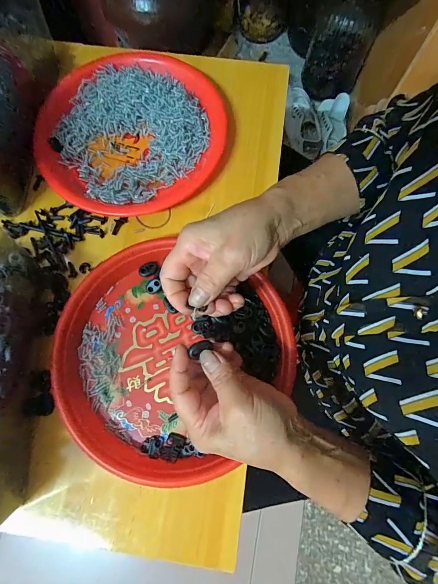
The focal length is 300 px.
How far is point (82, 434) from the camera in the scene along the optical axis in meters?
0.289

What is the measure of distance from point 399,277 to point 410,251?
0.061 ft

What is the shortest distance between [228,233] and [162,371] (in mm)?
172

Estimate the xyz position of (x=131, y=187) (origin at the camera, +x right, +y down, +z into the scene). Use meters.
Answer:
(-0.105, -0.126, 0.365)

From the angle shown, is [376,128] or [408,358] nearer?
[408,358]

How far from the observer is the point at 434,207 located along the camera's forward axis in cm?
19.2

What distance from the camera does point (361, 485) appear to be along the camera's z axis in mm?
237

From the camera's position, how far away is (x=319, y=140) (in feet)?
2.768

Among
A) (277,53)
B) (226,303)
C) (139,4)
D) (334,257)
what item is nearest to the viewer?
(226,303)

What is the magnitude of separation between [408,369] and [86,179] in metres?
0.384

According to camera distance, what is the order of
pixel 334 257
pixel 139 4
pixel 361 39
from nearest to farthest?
pixel 334 257 → pixel 139 4 → pixel 361 39

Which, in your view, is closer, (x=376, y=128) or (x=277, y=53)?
(x=376, y=128)

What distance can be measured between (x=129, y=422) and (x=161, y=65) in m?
0.440

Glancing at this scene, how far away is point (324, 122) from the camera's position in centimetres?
86.0

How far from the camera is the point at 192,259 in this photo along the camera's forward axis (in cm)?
25.4

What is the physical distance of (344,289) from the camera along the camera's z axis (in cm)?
25.2

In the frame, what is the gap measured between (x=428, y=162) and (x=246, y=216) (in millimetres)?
125

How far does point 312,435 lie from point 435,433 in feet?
0.295

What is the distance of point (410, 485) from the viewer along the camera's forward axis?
9.82 inches

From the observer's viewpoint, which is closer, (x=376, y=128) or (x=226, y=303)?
(x=226, y=303)

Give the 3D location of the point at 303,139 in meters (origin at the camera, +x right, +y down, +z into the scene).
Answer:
(0.234, -0.424, 0.846)

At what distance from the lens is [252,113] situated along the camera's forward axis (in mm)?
418

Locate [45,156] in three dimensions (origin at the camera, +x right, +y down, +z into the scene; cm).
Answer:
(-20.8, -16.2, 36.4)
